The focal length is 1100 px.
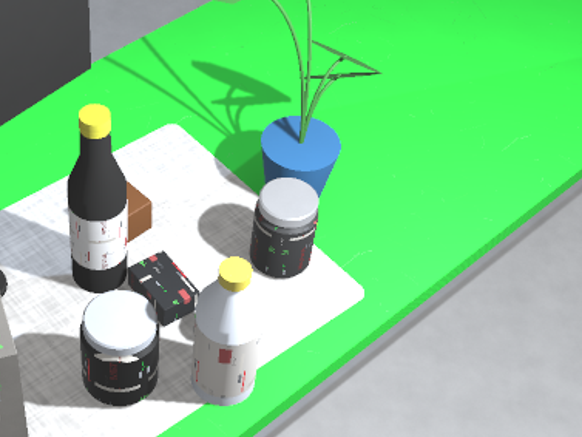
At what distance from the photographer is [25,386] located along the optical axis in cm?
107.5

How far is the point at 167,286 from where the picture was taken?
1145mm

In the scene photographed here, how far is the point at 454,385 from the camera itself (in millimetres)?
1996

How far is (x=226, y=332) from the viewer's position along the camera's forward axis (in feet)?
3.278

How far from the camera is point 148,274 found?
1.154 m

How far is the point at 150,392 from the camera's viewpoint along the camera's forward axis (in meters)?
1.080

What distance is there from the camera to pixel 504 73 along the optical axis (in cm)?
149.1

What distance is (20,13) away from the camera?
41.59 inches

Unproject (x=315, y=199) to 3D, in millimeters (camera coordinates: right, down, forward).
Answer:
(25, -19, 1159)

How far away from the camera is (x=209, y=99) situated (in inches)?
54.96
